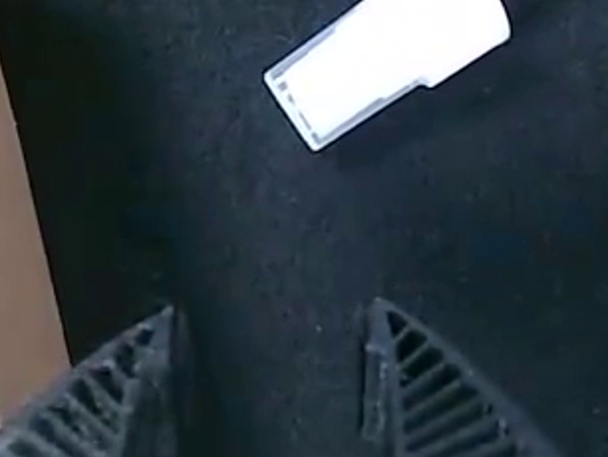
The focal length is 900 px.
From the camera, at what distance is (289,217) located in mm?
181

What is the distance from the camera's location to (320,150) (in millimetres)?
181

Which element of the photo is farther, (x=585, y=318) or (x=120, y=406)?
(x=585, y=318)

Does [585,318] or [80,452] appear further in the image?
[585,318]

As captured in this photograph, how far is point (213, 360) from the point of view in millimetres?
178

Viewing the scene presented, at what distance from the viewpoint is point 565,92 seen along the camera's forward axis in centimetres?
18.0

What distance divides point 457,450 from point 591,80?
10.0 cm

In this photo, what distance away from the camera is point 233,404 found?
0.581 feet

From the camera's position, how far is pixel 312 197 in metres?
0.181

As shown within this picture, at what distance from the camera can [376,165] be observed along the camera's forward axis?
7.12 inches

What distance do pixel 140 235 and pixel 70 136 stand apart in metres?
0.026

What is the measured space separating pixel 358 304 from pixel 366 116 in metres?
0.037

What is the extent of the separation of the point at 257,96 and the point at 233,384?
5.9 cm

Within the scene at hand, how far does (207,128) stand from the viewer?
0.603 ft

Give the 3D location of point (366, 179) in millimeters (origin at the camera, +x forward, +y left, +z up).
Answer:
(181, -13, 10)

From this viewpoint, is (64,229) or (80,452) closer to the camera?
(80,452)

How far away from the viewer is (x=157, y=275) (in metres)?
0.181

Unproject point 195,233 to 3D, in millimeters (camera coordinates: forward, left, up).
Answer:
(181, 22, -1)

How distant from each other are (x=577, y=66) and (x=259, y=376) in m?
0.088

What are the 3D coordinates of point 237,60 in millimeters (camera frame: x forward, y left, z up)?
(185, 14, 35)

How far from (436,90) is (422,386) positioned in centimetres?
8.1
